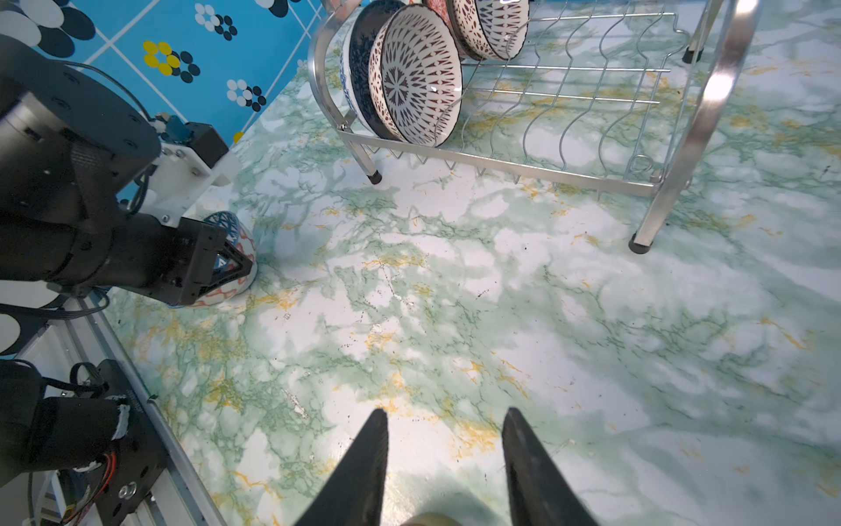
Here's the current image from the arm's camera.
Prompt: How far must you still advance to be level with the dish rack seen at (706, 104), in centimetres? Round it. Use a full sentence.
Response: Projected onto the approach axis, the distance from the fingertips to the dish rack seen at (706, 104) comes to 12 centimetres.

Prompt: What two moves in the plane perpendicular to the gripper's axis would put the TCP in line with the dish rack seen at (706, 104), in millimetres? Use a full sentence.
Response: To center the dish rack seen at (706, 104) on the tool axis, the gripper moves 144 millimetres to the right and 87 millimetres up.

